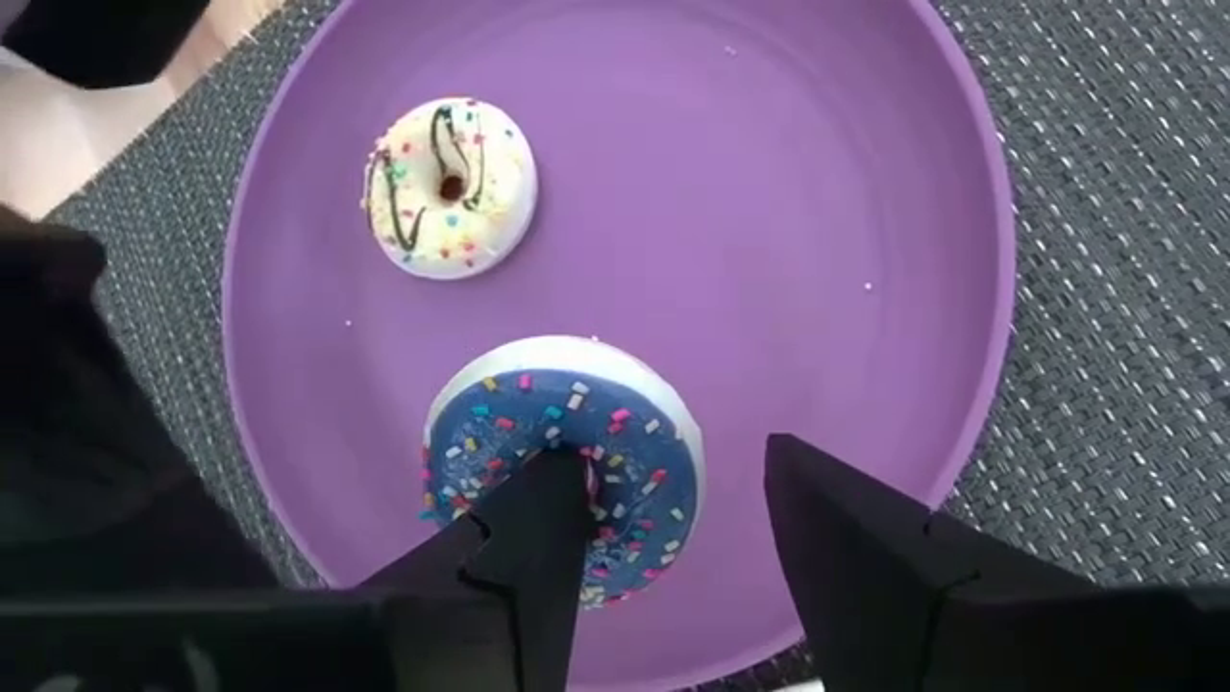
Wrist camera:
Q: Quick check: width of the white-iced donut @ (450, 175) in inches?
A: 1.9
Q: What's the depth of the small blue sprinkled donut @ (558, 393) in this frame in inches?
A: 3.5
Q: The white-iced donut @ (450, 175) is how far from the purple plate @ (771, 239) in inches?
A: 3.3
